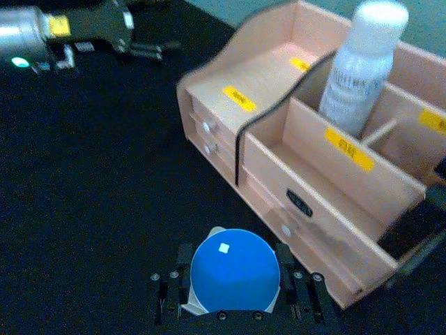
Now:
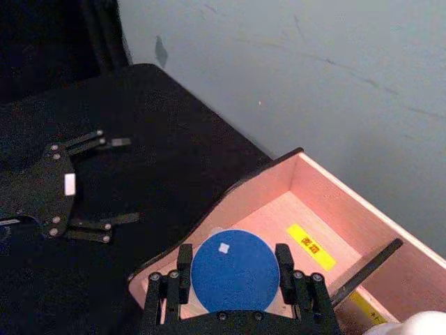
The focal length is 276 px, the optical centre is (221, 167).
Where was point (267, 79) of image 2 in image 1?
out of view
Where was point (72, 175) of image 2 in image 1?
[129, 14]
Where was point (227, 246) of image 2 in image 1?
moved
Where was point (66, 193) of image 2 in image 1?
[126, 25]
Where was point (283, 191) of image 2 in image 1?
[285, 40]
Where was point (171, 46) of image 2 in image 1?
out of view
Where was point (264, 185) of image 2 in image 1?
[272, 25]
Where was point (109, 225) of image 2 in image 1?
[160, 48]
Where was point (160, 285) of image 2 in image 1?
on the gripper
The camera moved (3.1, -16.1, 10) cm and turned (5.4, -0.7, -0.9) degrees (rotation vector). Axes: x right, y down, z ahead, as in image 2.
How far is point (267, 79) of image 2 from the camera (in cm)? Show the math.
Same point in image 1: out of view, so can't triangulate
Depth by eye ≈ 38.3 cm
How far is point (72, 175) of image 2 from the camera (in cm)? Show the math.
Same point in image 1: (129, 14)
Lens distortion: small
With the camera's turn undone = (129, 14) rotated by (-5.4, 0.7, 0.9) degrees = (139, 46)
Parallax in y = 46 - 175 = -129 px
Pixels from centre = 46 - 167 = -121 px
Depth = (focal length * move down - pixels from centre * move ahead) / parallax = (276 * (-16.1) - (-121) * 10) / (-129) = (-4443.6 - (-1210)) / (-129) = -3233.6 / (-129) = 25.1 cm
